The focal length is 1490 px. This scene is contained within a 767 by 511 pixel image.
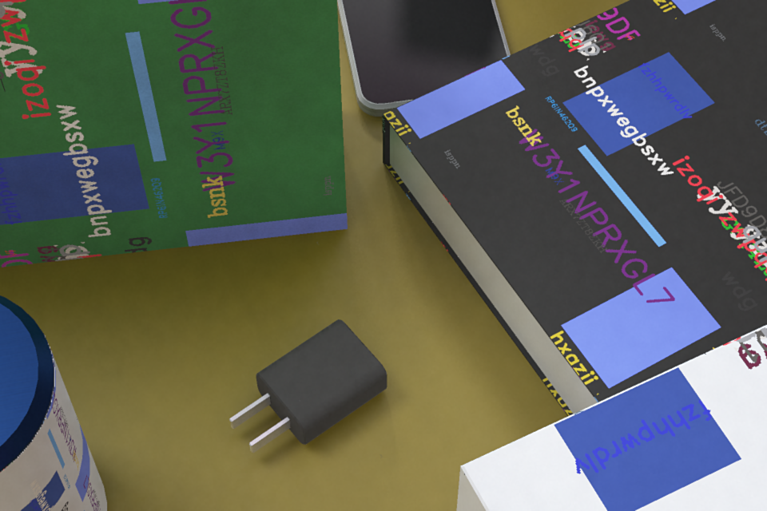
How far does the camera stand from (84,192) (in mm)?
571

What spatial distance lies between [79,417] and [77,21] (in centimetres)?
15.9

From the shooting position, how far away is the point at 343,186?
0.590 metres

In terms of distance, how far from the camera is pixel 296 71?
528 millimetres

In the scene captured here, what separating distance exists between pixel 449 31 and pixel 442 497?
0.221 meters

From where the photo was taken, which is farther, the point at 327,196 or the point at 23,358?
the point at 327,196

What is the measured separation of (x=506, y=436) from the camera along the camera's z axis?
56.3 cm

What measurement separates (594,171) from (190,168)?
158 millimetres

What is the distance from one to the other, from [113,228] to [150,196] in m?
0.025

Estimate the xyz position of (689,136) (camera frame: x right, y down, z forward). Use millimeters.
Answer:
(123, -48, 598)

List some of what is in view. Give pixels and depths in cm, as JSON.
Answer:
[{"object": "charger", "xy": [316, 385], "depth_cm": 55.6}]

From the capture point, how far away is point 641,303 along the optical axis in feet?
1.822

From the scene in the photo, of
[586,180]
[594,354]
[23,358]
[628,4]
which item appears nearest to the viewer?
[23,358]

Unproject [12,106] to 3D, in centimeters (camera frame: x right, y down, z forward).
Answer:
(-13.0, -5.2, 52.4)

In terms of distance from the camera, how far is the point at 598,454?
47.7cm

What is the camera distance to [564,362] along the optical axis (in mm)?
551

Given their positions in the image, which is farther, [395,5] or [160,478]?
[395,5]

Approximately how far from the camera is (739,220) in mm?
576
